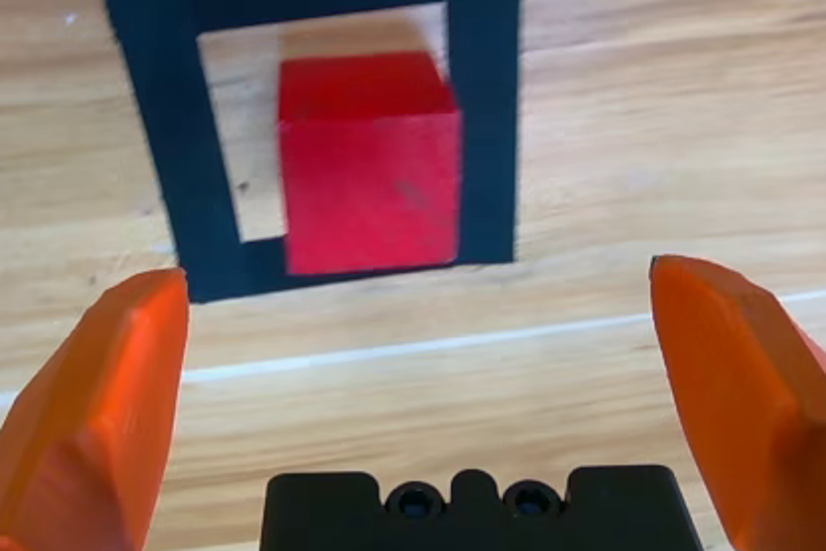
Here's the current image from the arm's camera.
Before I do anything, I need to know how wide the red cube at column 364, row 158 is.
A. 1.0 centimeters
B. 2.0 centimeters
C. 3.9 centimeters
C. 3.9 centimeters
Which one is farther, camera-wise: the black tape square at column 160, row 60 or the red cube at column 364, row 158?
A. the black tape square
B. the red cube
A. the black tape square
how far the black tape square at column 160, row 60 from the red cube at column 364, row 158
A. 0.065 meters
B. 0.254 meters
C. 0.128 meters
A. 0.065 meters
